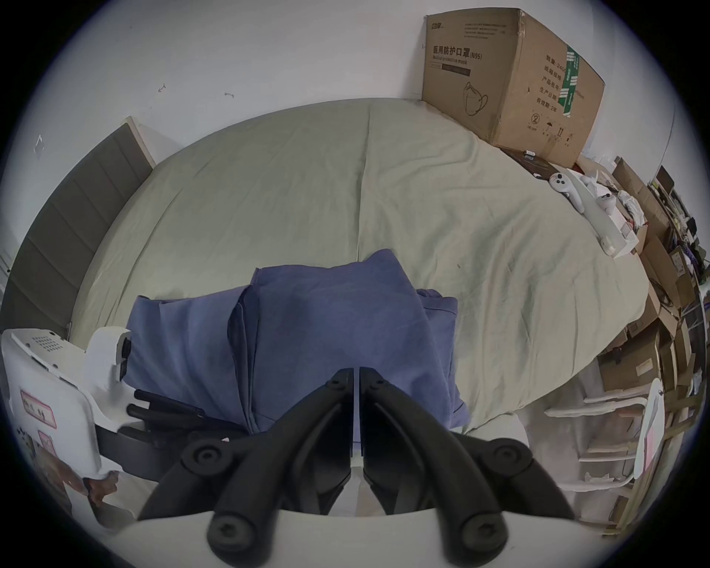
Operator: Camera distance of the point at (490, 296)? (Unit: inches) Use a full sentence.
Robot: The estimated depth of the point at (490, 296) from the camera is 8.4 inches.
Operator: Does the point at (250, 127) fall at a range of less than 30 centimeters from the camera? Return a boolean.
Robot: False
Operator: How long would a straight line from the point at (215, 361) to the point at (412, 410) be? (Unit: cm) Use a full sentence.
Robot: As the crow flies, the point at (215, 361) to the point at (412, 410) is 19.2 centimeters.
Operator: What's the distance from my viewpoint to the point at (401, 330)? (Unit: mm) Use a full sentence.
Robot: Seen from the camera, the point at (401, 330) lies at a depth of 177 millimeters.
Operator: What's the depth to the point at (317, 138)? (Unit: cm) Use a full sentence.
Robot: The z-distance from the camera to the point at (317, 138) is 45.1 centimeters.
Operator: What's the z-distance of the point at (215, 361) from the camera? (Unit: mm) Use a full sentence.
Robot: The point at (215, 361) is at a depth of 169 millimeters.
